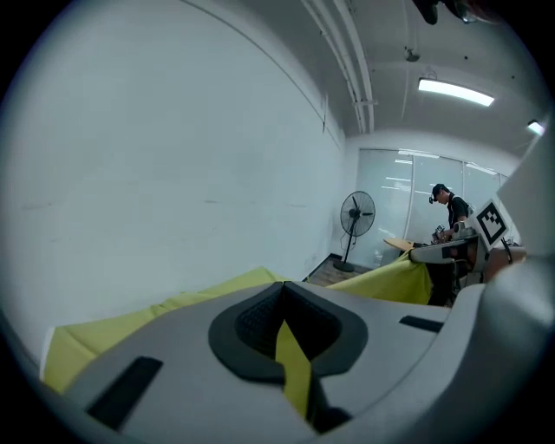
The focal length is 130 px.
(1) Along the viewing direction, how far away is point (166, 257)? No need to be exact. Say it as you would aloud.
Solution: Forty-two centimetres
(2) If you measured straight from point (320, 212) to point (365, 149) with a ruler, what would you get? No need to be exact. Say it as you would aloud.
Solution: One hundred seventy-seven centimetres
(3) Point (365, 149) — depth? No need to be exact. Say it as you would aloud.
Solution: Two hundred nine centimetres
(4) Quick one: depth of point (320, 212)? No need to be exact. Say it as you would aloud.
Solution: One hundred sixty-six centimetres
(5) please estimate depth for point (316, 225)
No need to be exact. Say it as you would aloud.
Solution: One hundred sixty-four centimetres
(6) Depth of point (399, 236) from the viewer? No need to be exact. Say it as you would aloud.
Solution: One hundred eighty-six centimetres
